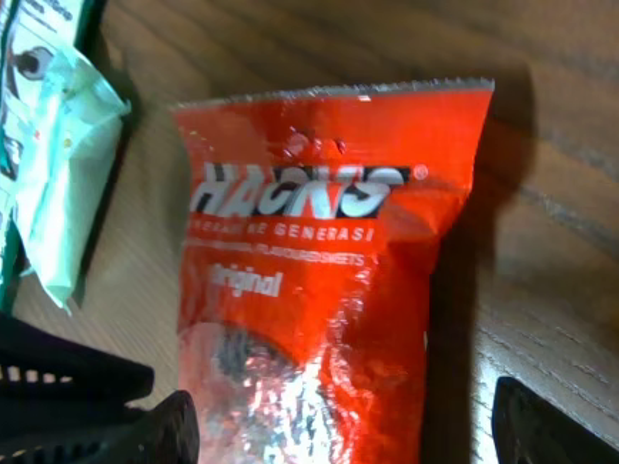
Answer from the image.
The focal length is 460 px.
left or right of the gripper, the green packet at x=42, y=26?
Confirmed: left.

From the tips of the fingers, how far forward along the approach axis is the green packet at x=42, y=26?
About 222 mm.

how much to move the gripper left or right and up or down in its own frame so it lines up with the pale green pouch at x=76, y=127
Move the gripper 122 mm to the left and 36 mm up.

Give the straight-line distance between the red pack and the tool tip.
Around 66 mm to the red pack.

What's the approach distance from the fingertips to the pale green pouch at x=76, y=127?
I'd say 148 mm.

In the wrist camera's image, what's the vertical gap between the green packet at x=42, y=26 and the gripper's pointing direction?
Jog 81 mm up.

